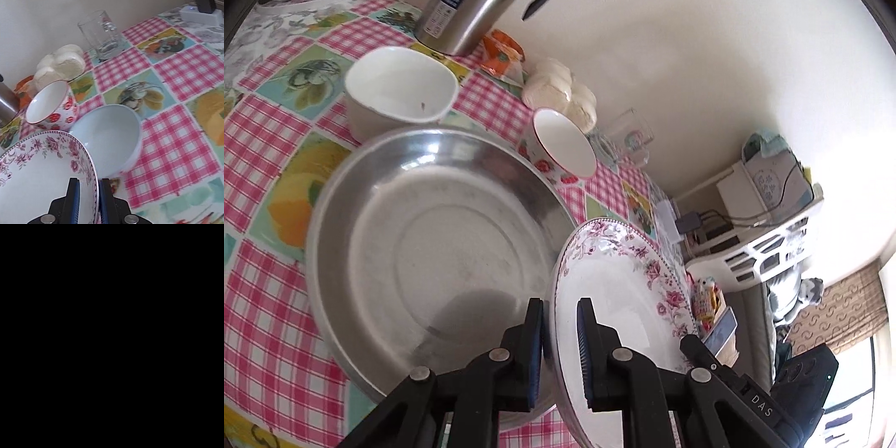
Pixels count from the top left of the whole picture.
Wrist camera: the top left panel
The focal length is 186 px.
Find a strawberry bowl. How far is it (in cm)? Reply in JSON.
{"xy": [49, 103], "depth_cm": 41.5}
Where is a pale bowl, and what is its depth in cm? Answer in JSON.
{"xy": [107, 136], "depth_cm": 27.1}
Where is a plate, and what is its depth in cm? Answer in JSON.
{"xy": [28, 187], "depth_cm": 19.5}
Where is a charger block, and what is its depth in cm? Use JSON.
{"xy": [203, 0], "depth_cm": 27.6}
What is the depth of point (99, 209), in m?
0.103
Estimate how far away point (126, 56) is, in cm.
42.0
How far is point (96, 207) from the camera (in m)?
0.104
